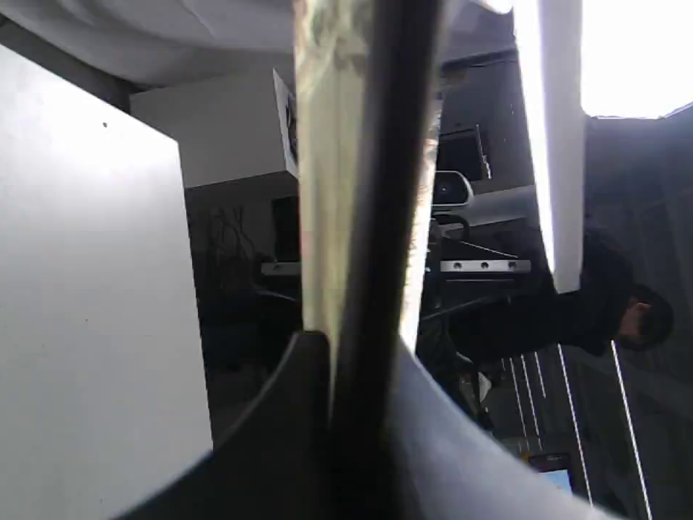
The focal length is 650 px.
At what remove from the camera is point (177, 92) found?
89.04 inches

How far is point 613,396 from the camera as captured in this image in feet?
17.54

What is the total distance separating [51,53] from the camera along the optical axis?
1.90 m

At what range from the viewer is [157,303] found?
2.250 ft

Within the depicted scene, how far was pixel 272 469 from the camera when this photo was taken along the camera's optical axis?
0.07 meters

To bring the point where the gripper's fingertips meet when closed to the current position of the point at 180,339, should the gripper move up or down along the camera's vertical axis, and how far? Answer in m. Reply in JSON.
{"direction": "down", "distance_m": 0.066}

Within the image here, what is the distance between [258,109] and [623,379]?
4.18m

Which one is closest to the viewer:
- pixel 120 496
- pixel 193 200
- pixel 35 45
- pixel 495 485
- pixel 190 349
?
pixel 495 485

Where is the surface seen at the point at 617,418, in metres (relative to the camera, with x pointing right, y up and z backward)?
(2.144, -1.248, -5.310)

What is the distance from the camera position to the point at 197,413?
747 mm

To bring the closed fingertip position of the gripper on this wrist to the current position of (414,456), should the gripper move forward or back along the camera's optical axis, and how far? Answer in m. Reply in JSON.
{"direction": "back", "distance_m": 0.047}

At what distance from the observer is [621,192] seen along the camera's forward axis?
478.0 centimetres

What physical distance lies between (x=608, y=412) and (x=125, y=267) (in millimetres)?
5469

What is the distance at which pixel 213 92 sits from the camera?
7.376 ft

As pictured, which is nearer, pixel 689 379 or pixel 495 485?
pixel 495 485

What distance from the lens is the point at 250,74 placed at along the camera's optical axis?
224.2cm

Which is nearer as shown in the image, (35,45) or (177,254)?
(177,254)

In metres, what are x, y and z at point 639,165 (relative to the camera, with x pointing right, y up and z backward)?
(2.008, 0.653, -4.491)

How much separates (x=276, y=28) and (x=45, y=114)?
166.7 centimetres

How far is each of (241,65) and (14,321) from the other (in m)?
1.92

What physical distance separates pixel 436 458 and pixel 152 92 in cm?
238.4

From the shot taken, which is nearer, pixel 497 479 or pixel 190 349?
pixel 497 479

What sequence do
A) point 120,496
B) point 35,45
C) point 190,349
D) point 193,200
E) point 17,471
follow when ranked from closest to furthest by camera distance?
point 17,471
point 120,496
point 190,349
point 35,45
point 193,200

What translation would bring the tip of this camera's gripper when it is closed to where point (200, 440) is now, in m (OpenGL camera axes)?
(-0.164, -0.180, -0.622)

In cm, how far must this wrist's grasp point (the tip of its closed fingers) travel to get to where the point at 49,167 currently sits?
47.9

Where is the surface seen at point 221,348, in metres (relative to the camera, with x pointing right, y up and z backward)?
(-0.458, -0.323, -2.398)

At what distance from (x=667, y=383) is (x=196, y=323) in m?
4.67
